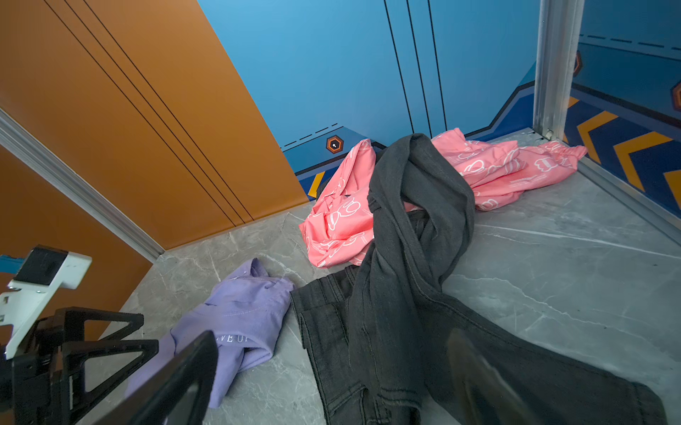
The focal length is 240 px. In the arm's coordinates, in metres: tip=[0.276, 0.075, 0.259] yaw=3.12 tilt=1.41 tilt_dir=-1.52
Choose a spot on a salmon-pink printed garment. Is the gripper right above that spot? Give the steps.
Salmon-pink printed garment: at (502, 169)
Where the gripper would land: below the image
Gap right in the image ≈ 0.204 m
Gap up in the image ≈ 0.268 m
Image right, in the arm's axes = (cos(yaw), sin(yaw)) = (cos(3.12), sin(3.12)) = (-1.000, 0.022)
Image up, in the arm's axes = (-sin(yaw), cos(yaw)) = (-0.022, -1.000)
Move = gap right * image right + gap up * image up = 0.204 * (-1.000, 0.022) + 0.268 * (-0.022, -1.000) = (-0.210, -0.264) m
Target = tip + move = (0.276, 0.075) + (-0.210, -0.264) = (0.066, -0.189) m
Length of the move = sqrt((-0.210)^2 + (-0.264)^2) = 0.337 m
Lined up (within 0.02 m)? 0.337 >= 0.02, so no
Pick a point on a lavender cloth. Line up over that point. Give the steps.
Lavender cloth: at (242, 312)
Where the gripper would land: below the image
Gap right in the image ≈ -0.242 m
Gap up in the image ≈ 0.170 m
Image right, in the arm's axes = (cos(yaw), sin(yaw)) = (cos(3.12), sin(3.12)) = (-1.000, 0.022)
Image up, in the arm's axes = (-sin(yaw), cos(yaw)) = (-0.022, -1.000)
Move = gap right * image right + gap up * image up = -0.242 * (-1.000, 0.022) + 0.170 * (-0.022, -1.000) = (0.238, -0.175) m
Target = tip + move = (0.276, 0.075) + (0.238, -0.175) = (0.514, -0.100) m
Length of the move = sqrt(0.238^2 + (-0.175)^2) = 0.295 m
Lined up to begin with (within 0.02 m)? 0.295 >= 0.02, so no
